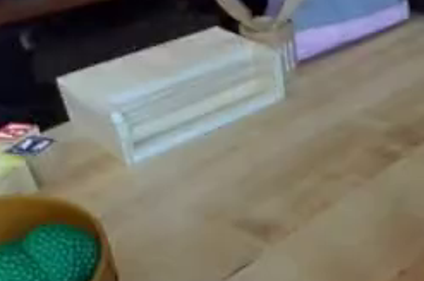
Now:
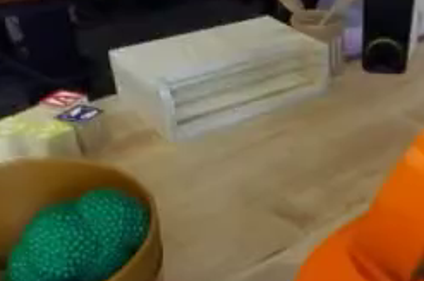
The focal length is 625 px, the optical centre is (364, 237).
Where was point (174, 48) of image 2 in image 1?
[123, 69]
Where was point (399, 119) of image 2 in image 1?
[357, 119]
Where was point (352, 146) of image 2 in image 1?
[312, 151]
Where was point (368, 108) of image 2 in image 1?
[325, 111]
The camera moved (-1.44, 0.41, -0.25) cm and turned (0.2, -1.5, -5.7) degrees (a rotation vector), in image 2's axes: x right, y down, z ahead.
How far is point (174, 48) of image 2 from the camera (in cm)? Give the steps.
In image 1: (123, 69)
Lens distortion: small
With the camera's turn undone = (123, 69) rotated by (-0.2, 1.5, 5.7) degrees = (159, 51)
Parallax in x = 159 - 174 = -15 px
Pixels from centre = 159 - 364 = -205 px
Depth = (focal length * move right - pixels from centre * move ahead) / parallax = (625 * (-1.44) - (-205) * (-0.25)) / (-15) = (-900 - 51.25) / (-15) = -951.25 / (-15) = 63.4 cm
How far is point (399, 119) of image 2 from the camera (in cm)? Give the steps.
In image 1: (357, 119)
Lens distortion: small
With the camera's turn undone = (357, 119) rotated by (-0.2, 1.5, 5.7) degrees = (385, 122)
Parallax in x = 385 - 399 = -14 px
Pixels from centre = 385 - 364 = 21 px
Depth = (focal length * move right - pixels from centre * move ahead) / parallax = (625 * (-1.44) - 21 * (-0.25)) / (-14) = (-900 - (-5.25)) / (-14) = -894.75 / (-14) = 63.9 cm
